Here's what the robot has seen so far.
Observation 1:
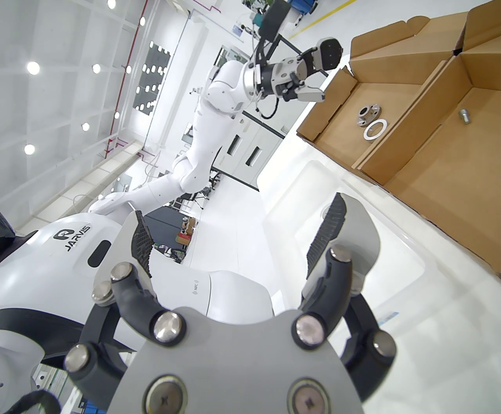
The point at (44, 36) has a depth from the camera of 2.99 m.
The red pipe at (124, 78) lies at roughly 5.35 m from the camera.
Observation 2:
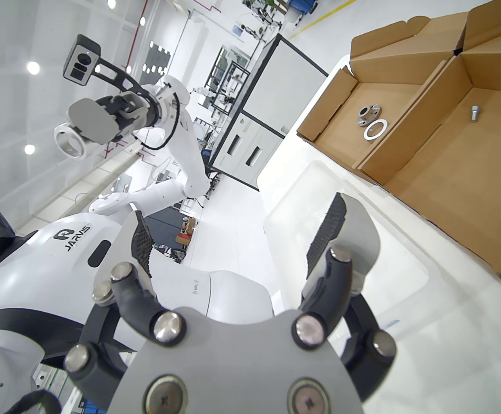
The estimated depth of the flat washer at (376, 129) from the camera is 0.39 m.
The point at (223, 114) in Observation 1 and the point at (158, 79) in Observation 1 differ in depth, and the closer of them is the point at (223, 114) in Observation 1.
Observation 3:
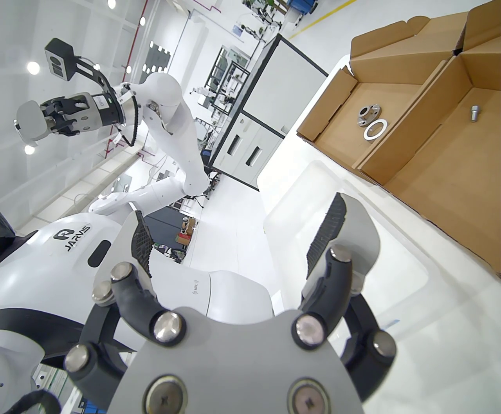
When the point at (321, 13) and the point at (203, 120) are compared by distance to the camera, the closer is the point at (321, 13).
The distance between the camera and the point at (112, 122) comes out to 0.36 m.
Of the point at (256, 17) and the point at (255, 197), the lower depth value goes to the point at (255, 197).
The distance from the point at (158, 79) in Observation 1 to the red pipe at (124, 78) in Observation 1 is 0.98 m.
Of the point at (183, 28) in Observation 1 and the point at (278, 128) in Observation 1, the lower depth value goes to the point at (278, 128) in Observation 1.
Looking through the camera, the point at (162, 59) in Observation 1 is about 5.30 m away.
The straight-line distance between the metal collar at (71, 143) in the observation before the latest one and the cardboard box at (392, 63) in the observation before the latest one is 0.59 m.
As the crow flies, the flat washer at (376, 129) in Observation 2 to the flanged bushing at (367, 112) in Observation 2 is 0.05 m.
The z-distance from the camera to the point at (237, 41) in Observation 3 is 5.19 m.
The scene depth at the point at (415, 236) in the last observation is 0.25 m.
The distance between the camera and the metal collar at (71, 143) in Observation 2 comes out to 0.24 m.
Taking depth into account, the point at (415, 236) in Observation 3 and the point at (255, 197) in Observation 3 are 2.58 m apart.
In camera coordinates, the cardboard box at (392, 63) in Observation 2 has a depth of 0.36 m.
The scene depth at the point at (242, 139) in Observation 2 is 1.00 m.
